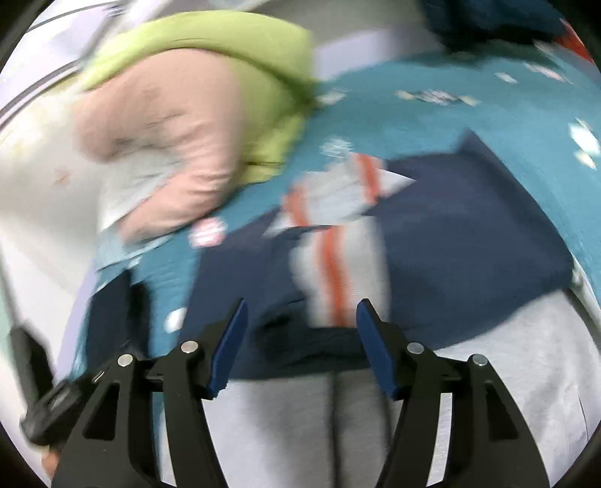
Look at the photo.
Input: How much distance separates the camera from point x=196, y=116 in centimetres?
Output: approximately 30.9 cm
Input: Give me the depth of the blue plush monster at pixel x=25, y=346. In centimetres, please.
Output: There isn't a blue plush monster in this view.
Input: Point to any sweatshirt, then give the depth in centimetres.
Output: x=450, y=233, 18.9 cm
